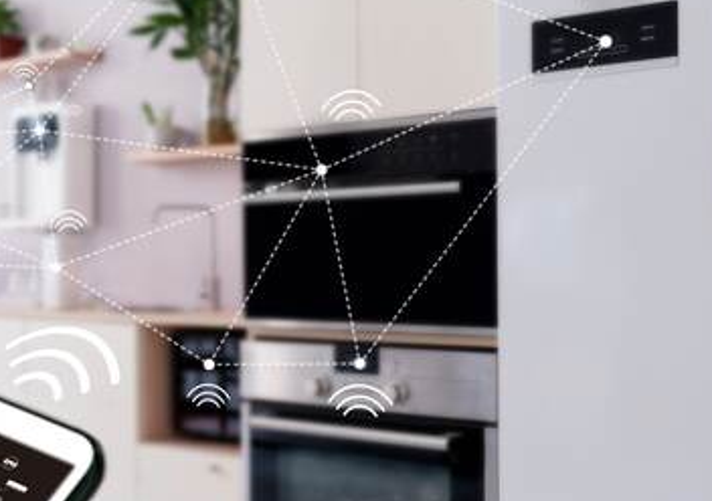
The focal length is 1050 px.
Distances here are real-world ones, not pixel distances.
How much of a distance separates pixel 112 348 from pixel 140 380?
134 millimetres

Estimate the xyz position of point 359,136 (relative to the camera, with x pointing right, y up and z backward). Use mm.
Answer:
(6, 222, -2040)

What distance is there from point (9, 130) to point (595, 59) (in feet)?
8.69

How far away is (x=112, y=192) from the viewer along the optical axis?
3316mm

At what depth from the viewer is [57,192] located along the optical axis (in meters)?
3.35

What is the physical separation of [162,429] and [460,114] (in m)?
1.25

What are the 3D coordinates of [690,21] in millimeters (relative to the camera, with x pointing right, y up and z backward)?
(458, 314, -1431)

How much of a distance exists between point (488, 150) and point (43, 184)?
203cm

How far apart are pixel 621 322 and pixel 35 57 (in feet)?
8.22

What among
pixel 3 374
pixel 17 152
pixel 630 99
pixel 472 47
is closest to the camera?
pixel 630 99

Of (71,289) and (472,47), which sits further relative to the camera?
(71,289)

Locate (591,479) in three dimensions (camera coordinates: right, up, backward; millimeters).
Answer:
(343, -334, -1515)

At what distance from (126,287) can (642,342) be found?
6.74 ft

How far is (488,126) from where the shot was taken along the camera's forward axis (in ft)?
5.95

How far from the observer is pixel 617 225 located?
149cm

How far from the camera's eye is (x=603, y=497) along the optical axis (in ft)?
4.94

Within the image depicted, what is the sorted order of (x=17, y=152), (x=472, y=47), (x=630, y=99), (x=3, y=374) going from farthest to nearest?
1. (x=17, y=152)
2. (x=3, y=374)
3. (x=472, y=47)
4. (x=630, y=99)

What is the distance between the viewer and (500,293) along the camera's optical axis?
163 centimetres

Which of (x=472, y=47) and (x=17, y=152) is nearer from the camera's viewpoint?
(x=472, y=47)

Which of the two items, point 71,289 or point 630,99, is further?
point 71,289

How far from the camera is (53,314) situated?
282 cm

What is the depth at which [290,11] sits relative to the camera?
2.14 metres

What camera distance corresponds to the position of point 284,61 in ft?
7.05
